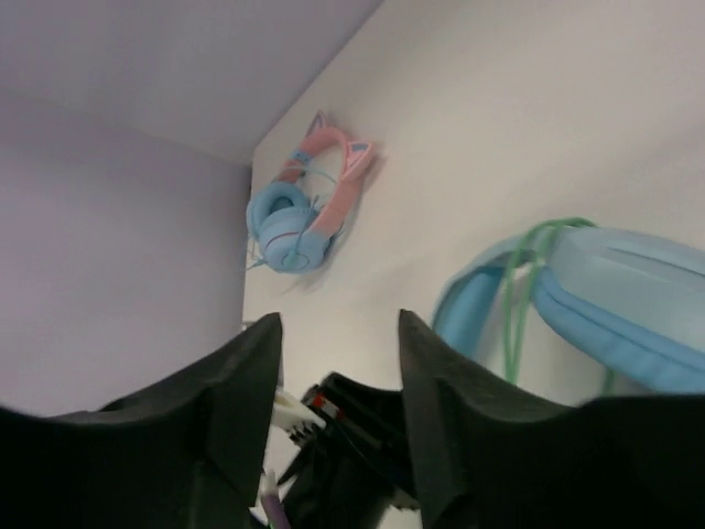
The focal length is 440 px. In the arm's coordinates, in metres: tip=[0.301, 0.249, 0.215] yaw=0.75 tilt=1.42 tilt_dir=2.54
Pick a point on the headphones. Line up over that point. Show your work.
Headphones: pixel (294, 234)
Spot straight below the gripper: (618, 377)
Offset right in the picture: about -0.273 m
Offset up in the picture: about 0.197 m
Picture right, in the arm's axes = (cos(yaw), sin(yaw)) = (cos(0.75), sin(0.75)) = (0.732, 0.682)
Picture up, in the arm's axes = (-sin(yaw), cos(yaw)) = (-0.682, 0.732)
Move = offset right * picture right + offset up * picture up = -0.273 * (0.732, 0.682) + 0.197 * (-0.682, 0.732) = (-0.334, -0.042) m
Target = tip + move = (0.301, 0.249) + (-0.334, -0.042) = (-0.033, 0.207) m
Length of the move = sqrt((-0.334)^2 + (-0.042)^2) = 0.337 m
Lined up already (within 0.02 m)? 0.337 >= 0.02, so no
